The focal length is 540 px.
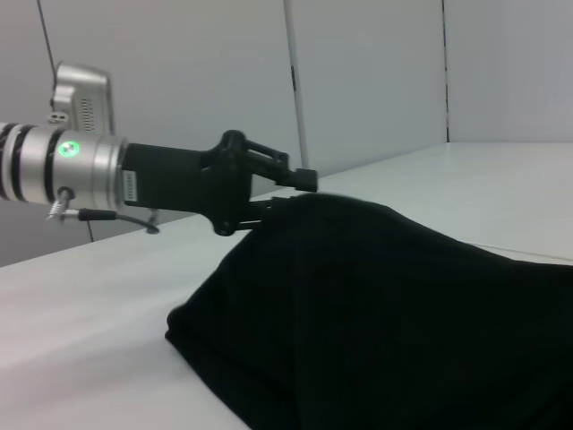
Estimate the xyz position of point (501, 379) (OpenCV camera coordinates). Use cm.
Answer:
(12.0, 9.3, 31.3)

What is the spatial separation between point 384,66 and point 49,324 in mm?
843

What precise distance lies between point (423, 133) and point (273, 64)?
40.4 centimetres

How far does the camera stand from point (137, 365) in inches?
15.73

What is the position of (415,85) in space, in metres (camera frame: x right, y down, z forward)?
(0.265, -0.280, 1.166)

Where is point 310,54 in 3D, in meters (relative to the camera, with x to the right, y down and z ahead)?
(0.034, -0.303, 1.018)

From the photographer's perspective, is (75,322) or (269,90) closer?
(75,322)

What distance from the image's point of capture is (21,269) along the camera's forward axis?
682mm

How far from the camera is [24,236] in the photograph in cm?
85.1

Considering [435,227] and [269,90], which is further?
[269,90]

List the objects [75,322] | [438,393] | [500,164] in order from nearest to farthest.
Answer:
[438,393] → [75,322] → [500,164]

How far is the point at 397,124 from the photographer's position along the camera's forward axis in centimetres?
116.0

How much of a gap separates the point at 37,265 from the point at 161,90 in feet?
1.170

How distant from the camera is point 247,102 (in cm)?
97.4

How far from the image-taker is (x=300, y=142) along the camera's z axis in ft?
3.431

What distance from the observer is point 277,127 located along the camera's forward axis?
1.014 metres

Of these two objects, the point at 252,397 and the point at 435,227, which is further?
the point at 435,227

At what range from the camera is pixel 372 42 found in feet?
3.564

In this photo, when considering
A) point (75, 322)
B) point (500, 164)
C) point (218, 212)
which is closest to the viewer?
point (218, 212)

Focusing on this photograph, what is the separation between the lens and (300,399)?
12.67 inches

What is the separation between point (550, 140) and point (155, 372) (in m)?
0.948

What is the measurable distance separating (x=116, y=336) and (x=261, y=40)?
0.662 meters

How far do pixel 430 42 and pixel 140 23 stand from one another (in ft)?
2.031
